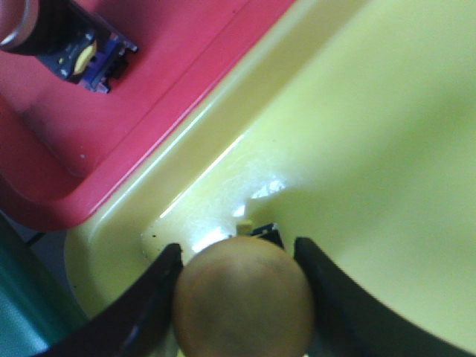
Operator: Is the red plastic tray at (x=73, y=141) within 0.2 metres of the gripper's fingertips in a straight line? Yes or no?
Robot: yes
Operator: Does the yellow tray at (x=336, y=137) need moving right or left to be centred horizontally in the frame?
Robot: left
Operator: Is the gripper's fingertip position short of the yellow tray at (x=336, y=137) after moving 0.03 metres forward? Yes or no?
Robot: yes
